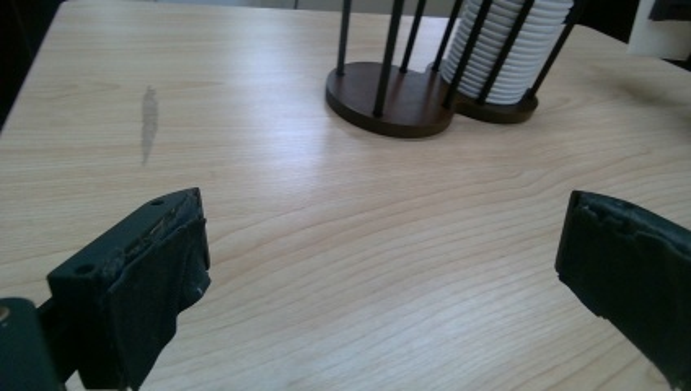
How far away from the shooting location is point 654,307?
6.6cm

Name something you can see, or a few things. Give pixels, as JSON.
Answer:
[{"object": "dark two-ring cup holder", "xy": [408, 90]}]

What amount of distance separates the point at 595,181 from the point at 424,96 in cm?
14.3

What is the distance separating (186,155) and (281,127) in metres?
0.07

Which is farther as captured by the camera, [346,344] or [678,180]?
[678,180]

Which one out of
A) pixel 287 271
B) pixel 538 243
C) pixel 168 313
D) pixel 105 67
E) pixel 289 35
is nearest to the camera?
pixel 168 313

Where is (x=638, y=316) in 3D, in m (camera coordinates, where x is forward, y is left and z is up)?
(0.069, -0.057, -0.024)

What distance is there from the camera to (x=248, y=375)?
12.7 centimetres

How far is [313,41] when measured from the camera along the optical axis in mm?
375

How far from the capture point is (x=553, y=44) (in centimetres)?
29.2

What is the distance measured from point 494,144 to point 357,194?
5.35 inches

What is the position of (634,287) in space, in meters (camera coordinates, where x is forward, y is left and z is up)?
(0.069, -0.057, -0.018)

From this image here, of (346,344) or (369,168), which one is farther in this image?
(369,168)

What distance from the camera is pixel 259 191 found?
196 mm

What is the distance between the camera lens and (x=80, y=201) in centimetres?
17.1

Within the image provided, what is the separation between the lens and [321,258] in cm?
17.0

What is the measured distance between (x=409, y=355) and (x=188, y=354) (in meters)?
0.09

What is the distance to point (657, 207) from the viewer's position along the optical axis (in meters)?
0.25
